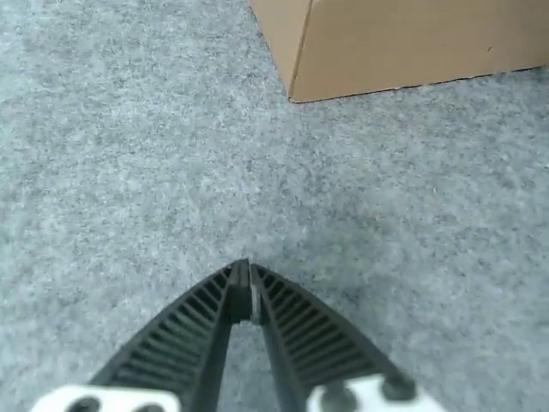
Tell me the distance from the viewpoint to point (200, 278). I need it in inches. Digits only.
6.5
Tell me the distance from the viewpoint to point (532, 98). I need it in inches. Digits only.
9.5
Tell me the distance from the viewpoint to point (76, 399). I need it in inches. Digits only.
2.8
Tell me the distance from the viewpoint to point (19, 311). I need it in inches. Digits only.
5.9
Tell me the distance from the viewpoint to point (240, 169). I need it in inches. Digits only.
7.6
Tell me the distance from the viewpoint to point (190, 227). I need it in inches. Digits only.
6.9
